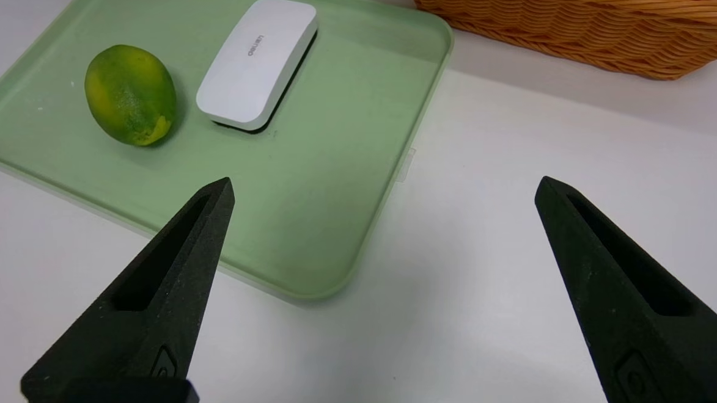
<question>How far would I have to move to get from pixel (636, 103) to pixel (604, 194) in a straight line (cm)? Return JSON.</question>
<answer>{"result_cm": 8.9}</answer>
<question>Checking: how far is pixel (636, 103) from my camera right now (cm)? Return JSON.</question>
<answer>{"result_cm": 31.4}</answer>
<question>How far from the camera would you say pixel (550, 6) is (cm)? Return JSON.</question>
<answer>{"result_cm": 28.4}</answer>
